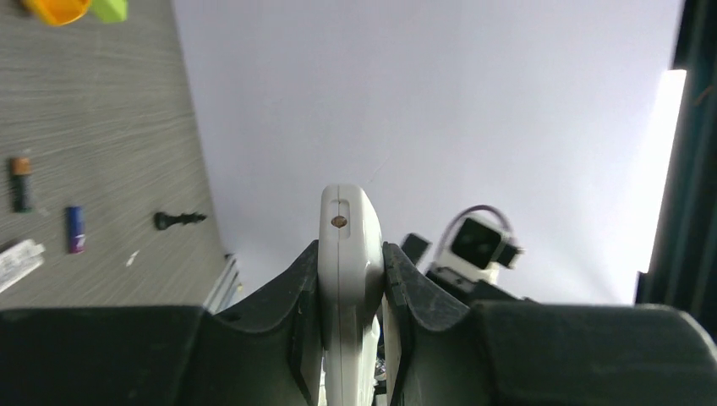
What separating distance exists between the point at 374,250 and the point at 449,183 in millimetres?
674

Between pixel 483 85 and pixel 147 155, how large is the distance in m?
0.589

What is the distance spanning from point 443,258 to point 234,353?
0.316 metres

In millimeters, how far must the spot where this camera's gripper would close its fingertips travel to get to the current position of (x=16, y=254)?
275

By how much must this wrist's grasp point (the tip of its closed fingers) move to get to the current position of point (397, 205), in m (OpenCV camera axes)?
(0.085, -0.016, 0.616)

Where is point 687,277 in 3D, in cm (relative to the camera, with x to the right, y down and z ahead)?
(179.3, 39.8, 196.8)

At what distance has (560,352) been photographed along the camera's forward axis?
3.2 centimetres

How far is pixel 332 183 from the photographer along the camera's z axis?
2.410ft

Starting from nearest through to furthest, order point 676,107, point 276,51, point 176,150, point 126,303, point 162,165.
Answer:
1. point 126,303
2. point 162,165
3. point 176,150
4. point 276,51
5. point 676,107

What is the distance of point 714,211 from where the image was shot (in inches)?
74.64

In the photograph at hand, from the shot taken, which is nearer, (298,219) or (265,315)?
(265,315)

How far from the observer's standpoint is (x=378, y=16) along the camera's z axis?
0.647 meters

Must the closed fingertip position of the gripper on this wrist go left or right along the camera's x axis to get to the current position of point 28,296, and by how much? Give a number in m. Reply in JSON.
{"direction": "left", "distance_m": 0.254}

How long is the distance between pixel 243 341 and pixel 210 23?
70.3 cm

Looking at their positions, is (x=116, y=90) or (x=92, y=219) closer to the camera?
(x=92, y=219)

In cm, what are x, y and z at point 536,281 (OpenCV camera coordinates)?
(41.9, 18.2, 85.6)

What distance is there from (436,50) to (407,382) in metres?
0.697

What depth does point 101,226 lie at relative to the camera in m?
0.373

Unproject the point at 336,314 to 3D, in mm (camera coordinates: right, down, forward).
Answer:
(-7, 33, 108)

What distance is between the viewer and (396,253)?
0.411 ft

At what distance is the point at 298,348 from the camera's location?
0.078 meters

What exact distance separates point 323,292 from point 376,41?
0.641 m

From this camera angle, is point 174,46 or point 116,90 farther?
point 174,46

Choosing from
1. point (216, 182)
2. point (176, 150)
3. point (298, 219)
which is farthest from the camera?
point (298, 219)

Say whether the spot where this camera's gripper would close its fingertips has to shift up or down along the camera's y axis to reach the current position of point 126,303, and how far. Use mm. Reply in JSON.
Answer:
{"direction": "down", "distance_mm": 92}

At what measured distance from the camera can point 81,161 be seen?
1.157 feet

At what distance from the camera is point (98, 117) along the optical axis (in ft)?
1.257
